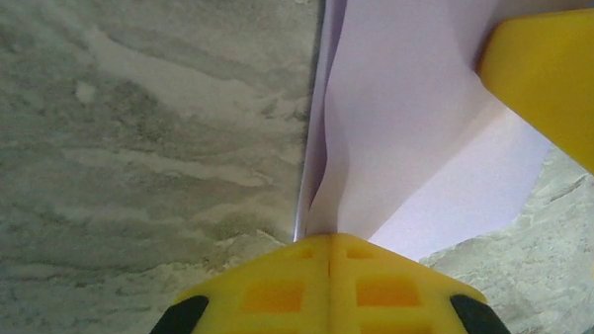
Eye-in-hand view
Q: Gripper-to-paper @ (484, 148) alignment offset, please.
A: 44 mm right and 15 mm up, roughly.
Q: Distance from the jaw tips to the paper along the approach axis?
A: Approx. 25 mm.
